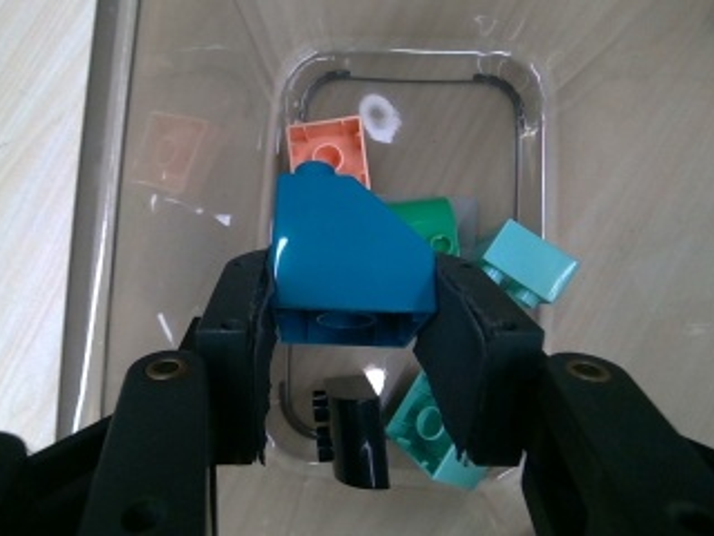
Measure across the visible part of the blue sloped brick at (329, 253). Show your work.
Real size ≈ 3.4 cm
Endpoints: (270, 251), (433, 257)
Size in the image = √((433 − 270)² + (257 − 251)²) = 163 px
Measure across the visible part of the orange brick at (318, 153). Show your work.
Real size ≈ 3.2 cm
Endpoints: (288, 156), (363, 151)
Size in the image = √((363 − 288)² + (156 − 151)²) = 75 px
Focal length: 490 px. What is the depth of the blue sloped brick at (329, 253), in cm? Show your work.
Depth = focal length × real size / size in the image = 490 × 3.4 / 163 = 10.2 cm
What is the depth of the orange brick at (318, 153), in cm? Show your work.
Depth = focal length × real size / size in the image = 490 × 3.2 / 75 = 20.9 cm
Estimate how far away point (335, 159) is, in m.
0.204
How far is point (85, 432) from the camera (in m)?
0.067
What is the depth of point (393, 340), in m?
0.114
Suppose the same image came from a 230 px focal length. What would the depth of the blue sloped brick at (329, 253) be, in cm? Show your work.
Depth = focal length × real size / size in the image = 230 × 3.4 / 163 = 4.8 cm
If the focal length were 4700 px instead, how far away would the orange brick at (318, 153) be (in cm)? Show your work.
Depth = focal length × real size / size in the image = 4700 × 3.2 / 75 = 200.5 cm
